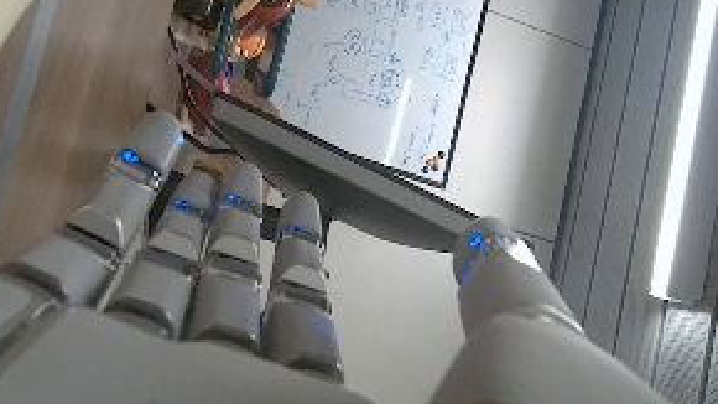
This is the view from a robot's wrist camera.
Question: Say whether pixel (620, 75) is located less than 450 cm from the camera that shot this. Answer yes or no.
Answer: yes

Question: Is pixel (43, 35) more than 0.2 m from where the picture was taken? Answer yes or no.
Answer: yes

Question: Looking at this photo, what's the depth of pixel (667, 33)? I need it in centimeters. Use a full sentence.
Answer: From the lens, pixel (667, 33) is about 209.8 cm away.

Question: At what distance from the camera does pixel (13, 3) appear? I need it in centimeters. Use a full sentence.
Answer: The distance between the lens and pixel (13, 3) is 17.3 cm.

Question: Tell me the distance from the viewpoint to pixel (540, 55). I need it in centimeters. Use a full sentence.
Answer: In camera coordinates, pixel (540, 55) has a depth of 238.2 cm.

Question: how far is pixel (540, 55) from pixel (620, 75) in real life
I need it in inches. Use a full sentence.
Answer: Taking depth into account, pixel (620, 75) and pixel (540, 55) are 12.5 in apart.

